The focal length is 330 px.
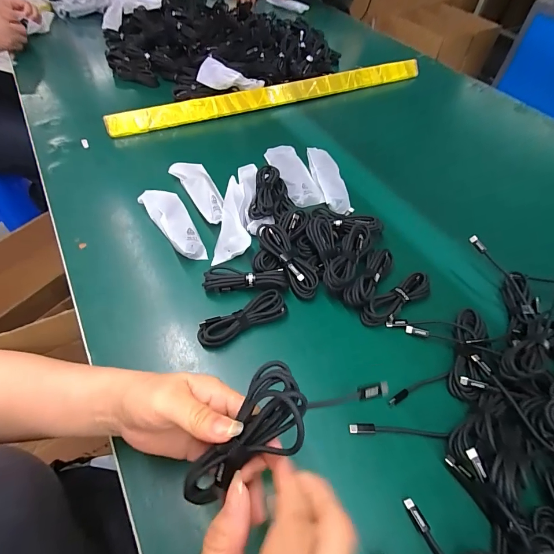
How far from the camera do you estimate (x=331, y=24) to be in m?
1.086

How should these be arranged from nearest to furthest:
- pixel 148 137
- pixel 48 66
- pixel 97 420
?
pixel 97 420 → pixel 148 137 → pixel 48 66

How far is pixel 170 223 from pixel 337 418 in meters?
0.341

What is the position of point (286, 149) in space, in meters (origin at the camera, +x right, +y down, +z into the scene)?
(0.017, -0.233, 0.596)

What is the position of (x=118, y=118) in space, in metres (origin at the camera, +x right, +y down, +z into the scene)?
(-0.302, -0.302, 0.622)

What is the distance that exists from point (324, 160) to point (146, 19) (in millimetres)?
699

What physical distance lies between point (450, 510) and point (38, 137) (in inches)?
34.04

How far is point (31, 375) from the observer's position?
274mm

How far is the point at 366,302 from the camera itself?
40.5 cm

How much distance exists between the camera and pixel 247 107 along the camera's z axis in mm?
704

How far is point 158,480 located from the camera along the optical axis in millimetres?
311

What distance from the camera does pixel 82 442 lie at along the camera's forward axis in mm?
473

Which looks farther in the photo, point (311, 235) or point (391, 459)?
point (311, 235)

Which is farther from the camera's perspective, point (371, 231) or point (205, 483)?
point (371, 231)

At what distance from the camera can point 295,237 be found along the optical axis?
469 millimetres

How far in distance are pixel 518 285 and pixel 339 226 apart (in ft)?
0.817

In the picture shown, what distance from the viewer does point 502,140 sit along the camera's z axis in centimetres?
73.9

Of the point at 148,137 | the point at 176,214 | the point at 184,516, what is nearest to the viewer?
the point at 184,516

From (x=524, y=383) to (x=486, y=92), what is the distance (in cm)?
75.6

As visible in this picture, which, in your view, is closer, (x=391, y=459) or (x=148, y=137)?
(x=391, y=459)

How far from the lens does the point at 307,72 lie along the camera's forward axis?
31.02 inches

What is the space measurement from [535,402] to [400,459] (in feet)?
0.478

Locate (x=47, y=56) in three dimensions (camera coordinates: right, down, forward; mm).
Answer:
(-719, -690, 1022)
